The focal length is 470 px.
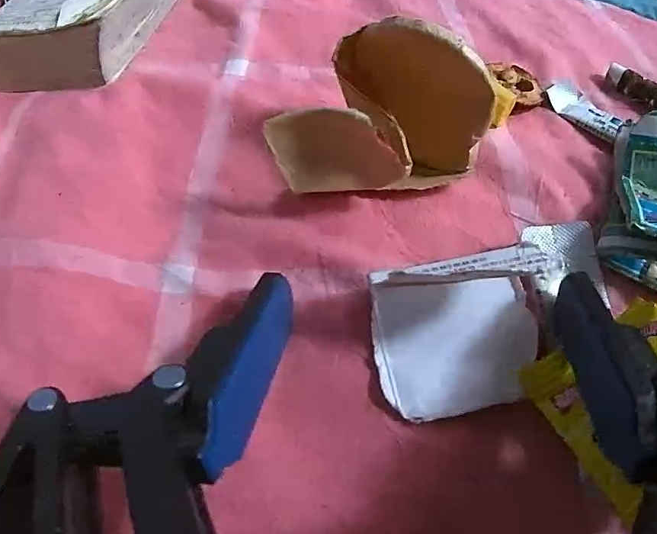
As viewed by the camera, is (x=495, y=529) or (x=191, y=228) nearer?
(x=495, y=529)

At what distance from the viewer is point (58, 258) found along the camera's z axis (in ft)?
0.433

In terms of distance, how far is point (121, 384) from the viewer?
11.4 cm

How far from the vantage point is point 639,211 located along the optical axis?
0.108 m

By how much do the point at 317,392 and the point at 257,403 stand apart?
22mm

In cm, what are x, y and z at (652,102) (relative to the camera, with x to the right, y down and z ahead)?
(14.4, -6.9, 16.3)

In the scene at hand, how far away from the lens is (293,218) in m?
0.141

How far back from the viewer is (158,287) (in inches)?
5.08

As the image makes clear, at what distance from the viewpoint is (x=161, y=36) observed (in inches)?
7.92

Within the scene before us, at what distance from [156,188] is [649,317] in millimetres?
150

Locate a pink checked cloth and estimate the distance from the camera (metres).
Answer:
(70, 214), 0.141 metres

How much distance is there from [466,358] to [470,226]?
4.4 centimetres

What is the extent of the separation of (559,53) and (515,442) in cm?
18.1

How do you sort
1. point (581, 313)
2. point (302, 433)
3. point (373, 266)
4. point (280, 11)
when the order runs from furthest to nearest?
point (280, 11)
point (373, 266)
point (302, 433)
point (581, 313)

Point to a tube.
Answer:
(588, 115)

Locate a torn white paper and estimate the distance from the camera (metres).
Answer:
(451, 344), 0.114 metres

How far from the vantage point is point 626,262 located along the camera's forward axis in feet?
0.385

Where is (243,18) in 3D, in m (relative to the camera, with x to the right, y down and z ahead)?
(-0.045, -0.115, 0.200)

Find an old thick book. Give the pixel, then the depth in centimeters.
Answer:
(85,8), 16.2 centimeters

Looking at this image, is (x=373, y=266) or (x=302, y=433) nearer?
(x=302, y=433)

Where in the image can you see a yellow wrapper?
[581, 420]

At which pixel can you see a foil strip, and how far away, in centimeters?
[562, 245], 12.4 centimeters

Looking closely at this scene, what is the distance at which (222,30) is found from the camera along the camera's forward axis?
199 mm
